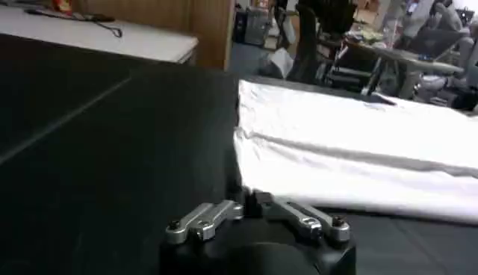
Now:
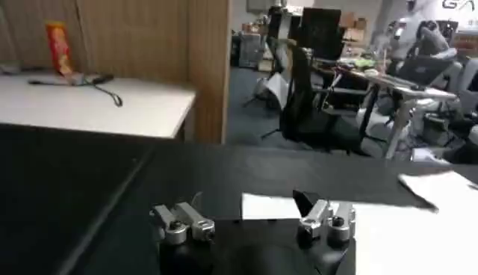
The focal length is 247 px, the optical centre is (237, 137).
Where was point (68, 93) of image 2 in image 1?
[67, 23]
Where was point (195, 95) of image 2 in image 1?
[197, 40]
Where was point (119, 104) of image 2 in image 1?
[119, 36]
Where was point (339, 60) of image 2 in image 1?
[347, 33]
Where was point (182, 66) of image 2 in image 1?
[186, 17]
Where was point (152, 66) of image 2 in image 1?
[155, 14]
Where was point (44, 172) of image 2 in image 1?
[40, 66]
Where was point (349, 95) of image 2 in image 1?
[353, 79]
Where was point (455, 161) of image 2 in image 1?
hidden
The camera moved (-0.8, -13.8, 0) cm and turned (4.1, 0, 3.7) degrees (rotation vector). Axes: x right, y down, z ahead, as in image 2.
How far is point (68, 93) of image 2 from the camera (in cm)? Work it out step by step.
In image 1: (67, 23)
Lens distortion: small
Corrected for the turn = (67, 23) rotated by (-4.1, 0, -3.7) degrees = (66, 55)
Parallax in y = 55 - 93 = -38 px
Pixels from centre = 55 - 137 = -82 px
Depth = (focal length * move down - pixels from centre * move ahead) / parallax = (247 * (-13.8) - (-82) * 0) / (-38) = (-3408.6 - 0) / (-38) = -3408.6 / (-38) = 89.7 cm
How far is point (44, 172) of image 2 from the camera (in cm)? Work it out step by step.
In image 1: (40, 66)
Lens distortion: small
Corrected for the turn = (40, 66) rotated by (-4.1, 0, -3.7) degrees = (40, 97)
Parallax in y = 97 - 172 = -75 px
Pixels from centre = 97 - 137 = -40 px
Depth = (focal length * move down - pixels from centre * move ahead) / parallax = (247 * (-13.8) - (-40) * 0) / (-75) = (-3408.6 - 0) / (-75) = -3408.6 / (-75) = 45.4 cm
